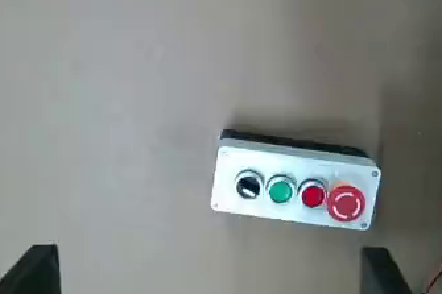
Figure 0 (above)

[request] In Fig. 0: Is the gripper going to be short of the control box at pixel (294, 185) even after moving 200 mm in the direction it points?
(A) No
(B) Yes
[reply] B
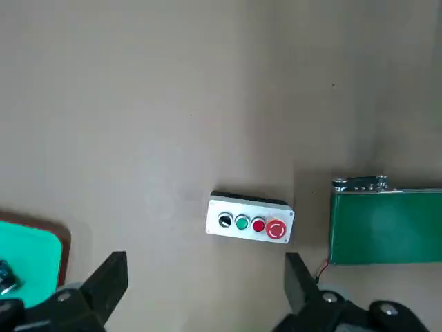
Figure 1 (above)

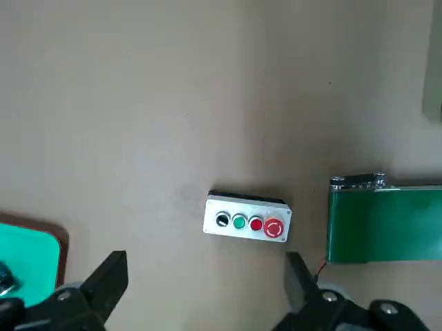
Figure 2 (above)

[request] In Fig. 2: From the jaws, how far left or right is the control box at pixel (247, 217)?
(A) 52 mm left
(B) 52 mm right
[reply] B
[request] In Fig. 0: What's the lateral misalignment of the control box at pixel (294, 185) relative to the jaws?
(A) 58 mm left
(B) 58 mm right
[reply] B
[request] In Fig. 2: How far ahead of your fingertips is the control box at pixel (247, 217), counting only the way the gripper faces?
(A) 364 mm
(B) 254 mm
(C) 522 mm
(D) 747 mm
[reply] A
